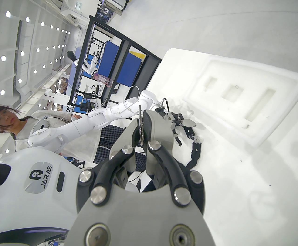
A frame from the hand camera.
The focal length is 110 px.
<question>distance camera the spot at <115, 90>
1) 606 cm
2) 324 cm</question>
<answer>2</answer>
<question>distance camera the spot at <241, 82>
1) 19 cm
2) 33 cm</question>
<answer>2</answer>
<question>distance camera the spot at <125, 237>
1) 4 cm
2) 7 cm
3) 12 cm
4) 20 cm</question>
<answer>1</answer>
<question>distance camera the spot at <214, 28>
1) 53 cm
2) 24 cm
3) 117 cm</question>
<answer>3</answer>
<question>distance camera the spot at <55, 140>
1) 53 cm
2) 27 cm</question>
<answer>1</answer>
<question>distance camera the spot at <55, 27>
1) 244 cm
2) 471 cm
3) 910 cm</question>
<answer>2</answer>
